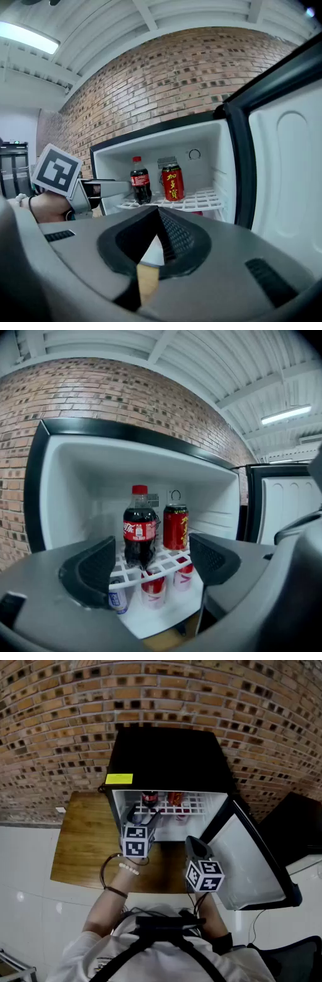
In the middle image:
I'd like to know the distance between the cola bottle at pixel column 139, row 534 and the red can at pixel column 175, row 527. 10.3 cm
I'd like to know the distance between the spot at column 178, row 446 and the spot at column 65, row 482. 14.6 cm
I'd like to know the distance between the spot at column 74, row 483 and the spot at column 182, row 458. 15.5 cm
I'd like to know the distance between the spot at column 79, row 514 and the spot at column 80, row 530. 3.1 cm
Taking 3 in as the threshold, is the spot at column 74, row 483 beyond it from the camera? yep
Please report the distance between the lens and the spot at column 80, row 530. 12.4 cm
